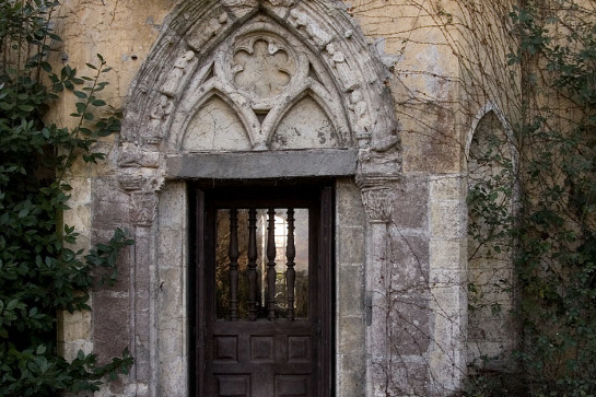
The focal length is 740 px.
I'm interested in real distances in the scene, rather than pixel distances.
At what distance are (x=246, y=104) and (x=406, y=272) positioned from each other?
5.45ft

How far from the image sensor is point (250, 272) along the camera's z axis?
227 inches

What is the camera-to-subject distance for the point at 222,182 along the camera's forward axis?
5.45 m

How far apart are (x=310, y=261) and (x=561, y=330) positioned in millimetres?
1915

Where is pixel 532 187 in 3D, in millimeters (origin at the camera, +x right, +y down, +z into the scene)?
(1776, -84, 5581)

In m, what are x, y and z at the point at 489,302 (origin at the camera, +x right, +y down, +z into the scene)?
(1.46, 0.79, 5.60)

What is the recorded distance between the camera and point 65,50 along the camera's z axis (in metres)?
5.50

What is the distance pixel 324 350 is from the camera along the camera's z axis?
5.40 meters

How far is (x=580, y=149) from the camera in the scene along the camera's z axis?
5.63 metres

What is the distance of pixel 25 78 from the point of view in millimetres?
5358

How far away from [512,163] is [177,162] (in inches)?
96.2

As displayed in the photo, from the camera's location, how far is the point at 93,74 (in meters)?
5.45

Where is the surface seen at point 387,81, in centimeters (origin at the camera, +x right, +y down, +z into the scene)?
(63, -81, 519)

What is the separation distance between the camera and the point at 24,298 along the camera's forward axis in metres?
5.14

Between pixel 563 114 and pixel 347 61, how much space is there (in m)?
1.79

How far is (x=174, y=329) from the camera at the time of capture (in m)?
5.42

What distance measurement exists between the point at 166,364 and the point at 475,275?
239cm

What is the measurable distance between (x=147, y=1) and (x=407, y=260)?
8.55ft
